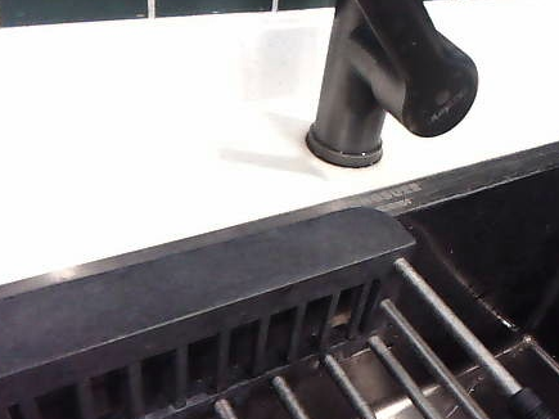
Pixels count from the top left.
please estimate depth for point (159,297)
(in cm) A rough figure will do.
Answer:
Roughly 25 centimeters
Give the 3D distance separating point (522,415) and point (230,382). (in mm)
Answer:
Roughly 138 millimeters
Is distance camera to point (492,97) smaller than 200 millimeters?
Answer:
No
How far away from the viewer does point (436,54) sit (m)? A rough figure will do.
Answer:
Roughly 0.25 meters
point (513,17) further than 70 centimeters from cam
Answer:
No
